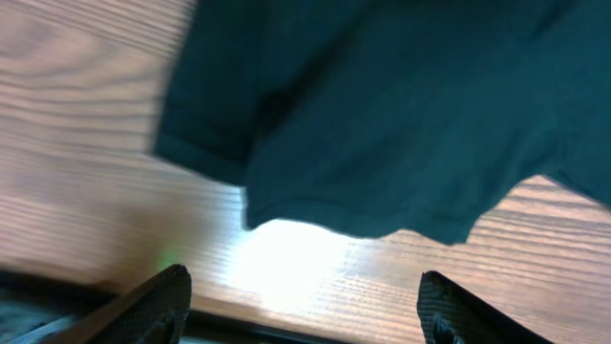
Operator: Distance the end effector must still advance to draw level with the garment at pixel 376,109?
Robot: Approximately 8.9cm.
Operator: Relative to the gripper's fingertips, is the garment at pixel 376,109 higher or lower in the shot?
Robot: Higher.
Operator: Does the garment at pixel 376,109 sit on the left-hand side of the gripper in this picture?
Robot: No
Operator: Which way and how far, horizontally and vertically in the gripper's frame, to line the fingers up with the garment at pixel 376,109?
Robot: 3.7cm right; 3.1cm up.
